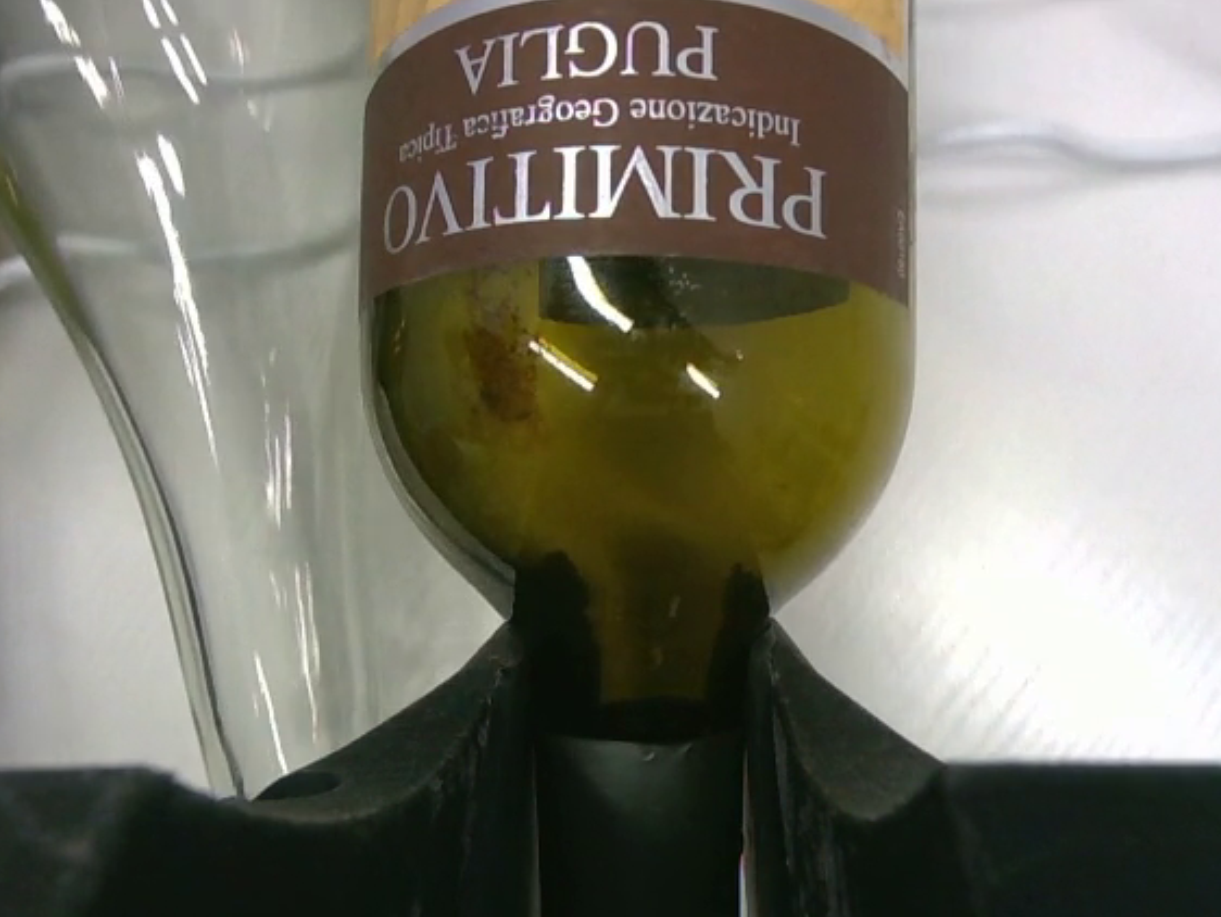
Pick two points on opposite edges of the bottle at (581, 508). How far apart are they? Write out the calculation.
Actual size ~ 5.8 cm
Opposite edges: (409, 508), (867, 508)
Apparent size = 867 - 409 = 458 px
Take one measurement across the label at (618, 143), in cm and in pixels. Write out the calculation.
Actual size ~ 6.5 cm
Opposite edges: (366, 141), (910, 146)
Apparent size = sqrt((910 - 366)**2 + (146 - 141)**2) = 544 px
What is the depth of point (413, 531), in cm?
18.3
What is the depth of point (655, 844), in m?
0.105
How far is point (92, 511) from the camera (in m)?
0.187
